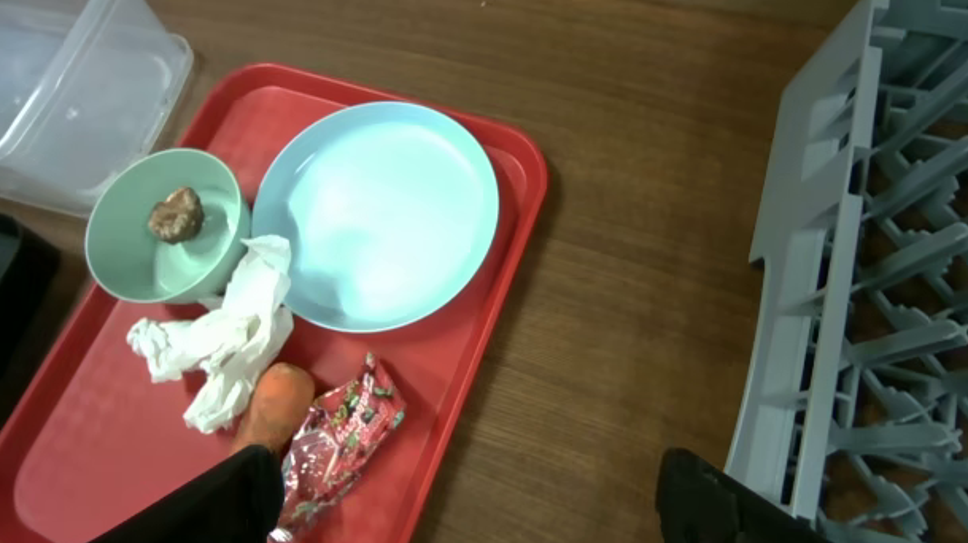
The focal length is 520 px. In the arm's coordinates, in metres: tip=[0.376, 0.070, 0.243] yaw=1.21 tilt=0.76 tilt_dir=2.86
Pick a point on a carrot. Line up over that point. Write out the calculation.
Carrot: pixel (285, 389)
Spot straight below the gripper: (498, 462)
Gap right in the image ≈ -0.133 m
Gap up in the image ≈ 0.043 m
Image right, in the arm's axes = (cos(yaw), sin(yaw)) = (cos(1.21), sin(1.21)) = (0.353, 0.936)
Image up, in the arm's axes = (-sin(yaw), cos(yaw)) = (-0.936, 0.353)
Move = gap right × image right + gap up × image up = -0.133 × (0.353, 0.936) + 0.043 × (-0.936, 0.353) = (-0.087, -0.109) m
New position = tip + move = (0.376, 0.070) + (-0.087, -0.109) = (0.289, -0.039) m
Length of the move = √((-0.087)² + (-0.109)²) = 0.139 m
Lined up already (within 0.02 m)? 0.139 ≥ 0.02, so no
